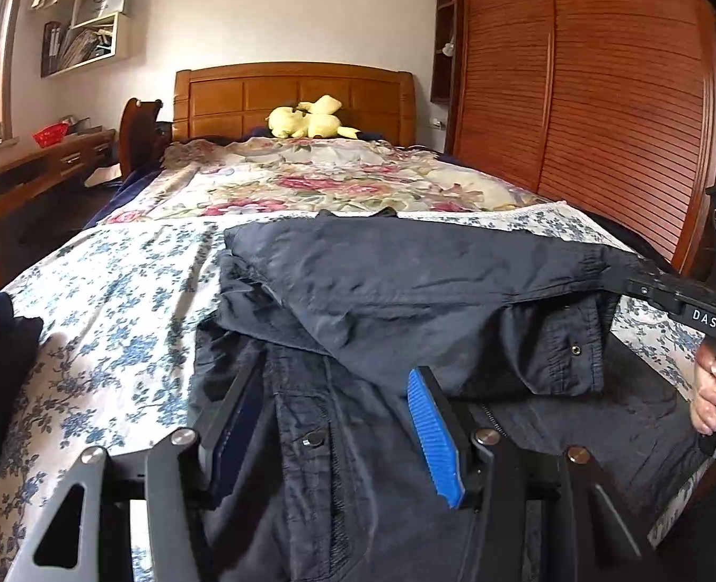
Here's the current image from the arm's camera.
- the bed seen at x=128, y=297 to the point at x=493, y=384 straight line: 46.4 cm
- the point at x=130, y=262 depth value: 46.3 cm
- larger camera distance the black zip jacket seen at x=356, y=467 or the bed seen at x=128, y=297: the bed
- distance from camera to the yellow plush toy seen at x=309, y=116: 155.7 cm
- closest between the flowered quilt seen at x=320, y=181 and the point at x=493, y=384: the point at x=493, y=384
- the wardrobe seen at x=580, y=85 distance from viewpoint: 77.8 cm
